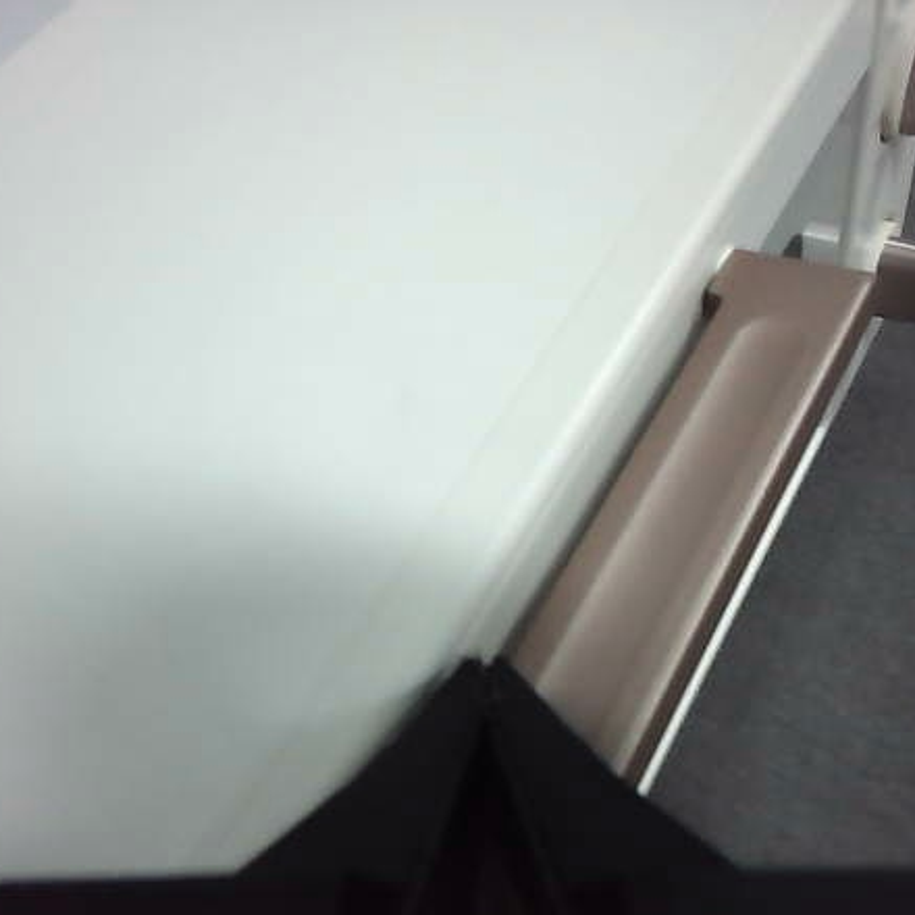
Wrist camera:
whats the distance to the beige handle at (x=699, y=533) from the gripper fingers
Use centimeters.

around 5 centimeters

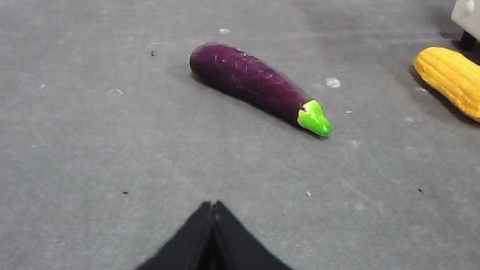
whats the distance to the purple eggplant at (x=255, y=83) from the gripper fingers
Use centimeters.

around 28 centimeters

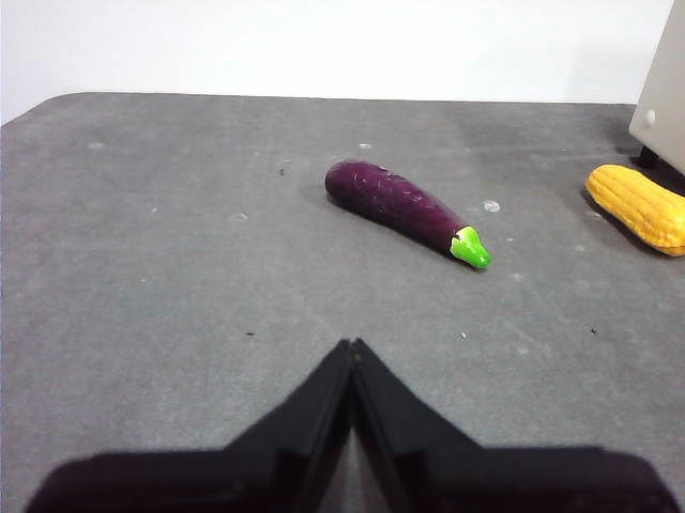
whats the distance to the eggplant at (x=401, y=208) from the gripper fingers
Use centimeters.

around 28 centimeters

